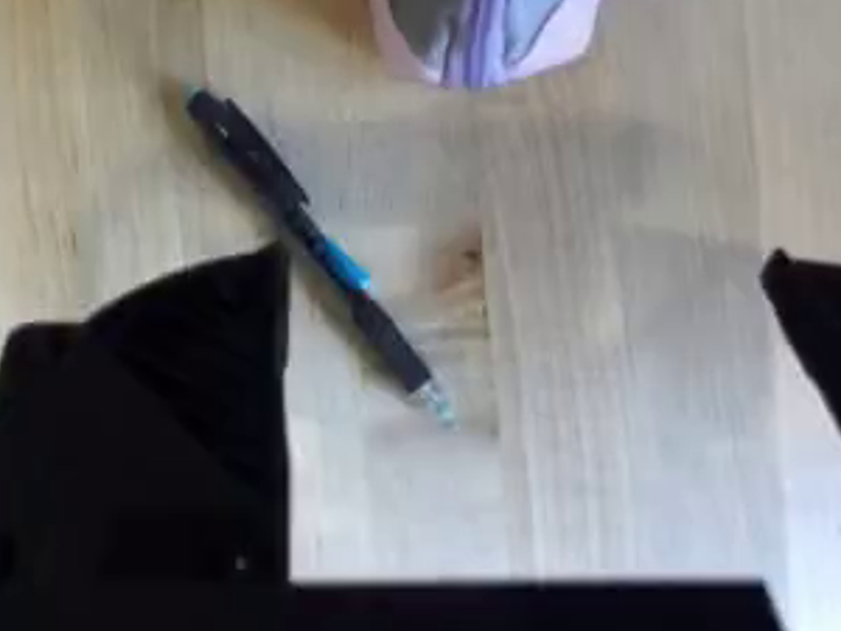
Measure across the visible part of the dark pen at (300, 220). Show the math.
Real span ≈ 14.4 cm
Opposite edges: (198, 91), (453, 415)
Span in the image = √((453 - 198)² + (415 - 91)²) = 412 px
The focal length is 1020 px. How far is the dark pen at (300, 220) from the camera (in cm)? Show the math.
Depth = focal length × real span / span in the image = 1020 × 14.4 / 412 = 35.7 cm
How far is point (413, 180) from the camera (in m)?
0.36
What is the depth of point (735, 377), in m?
0.34
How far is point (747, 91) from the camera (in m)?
0.34
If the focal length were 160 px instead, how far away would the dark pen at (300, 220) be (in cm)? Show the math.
Depth = focal length × real span / span in the image = 160 × 14.4 / 412 = 5.6 cm
